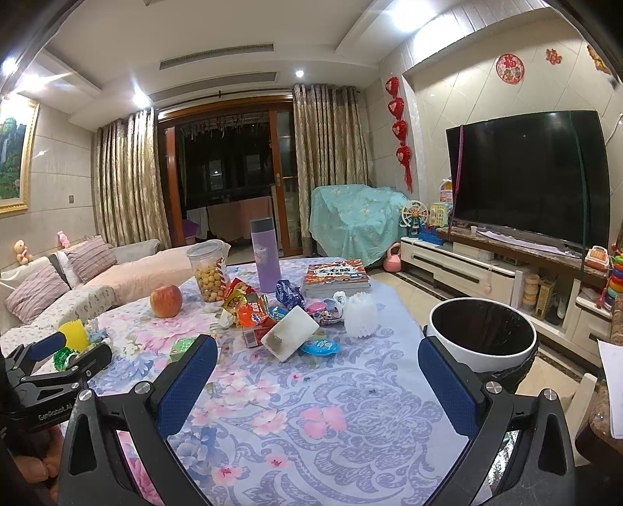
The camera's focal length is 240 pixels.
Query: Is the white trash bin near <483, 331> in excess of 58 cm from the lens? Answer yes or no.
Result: no
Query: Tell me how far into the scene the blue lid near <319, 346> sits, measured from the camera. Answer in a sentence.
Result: The distance between the lens and the blue lid near <319, 346> is 34.8 cm.
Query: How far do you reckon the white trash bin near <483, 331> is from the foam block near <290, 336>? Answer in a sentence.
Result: The real-world distance between the white trash bin near <483, 331> and the foam block near <290, 336> is approximately 36.8 cm.
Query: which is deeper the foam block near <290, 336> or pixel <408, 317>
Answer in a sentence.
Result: Given the foam block near <290, 336> and pixel <408, 317>, the farther one from the lens is pixel <408, 317>.
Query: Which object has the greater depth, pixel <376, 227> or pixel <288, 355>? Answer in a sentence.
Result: Between pixel <376, 227> and pixel <288, 355>, the one lying at greater depth is pixel <376, 227>.
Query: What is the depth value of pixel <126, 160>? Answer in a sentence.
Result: Pixel <126, 160> sits 192.0 cm from the camera.
